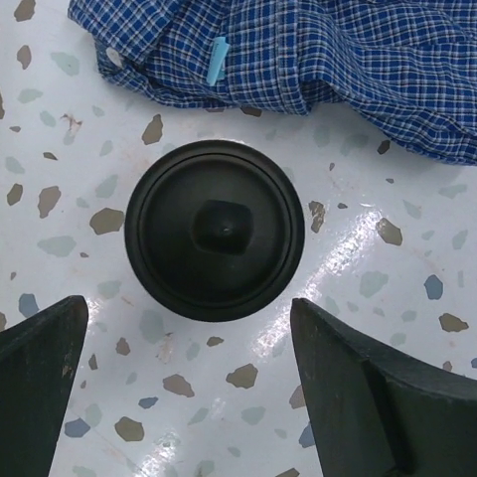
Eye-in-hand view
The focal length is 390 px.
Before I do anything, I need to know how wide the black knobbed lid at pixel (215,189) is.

6.1 cm

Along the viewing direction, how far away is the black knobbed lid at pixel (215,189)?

12.9 cm

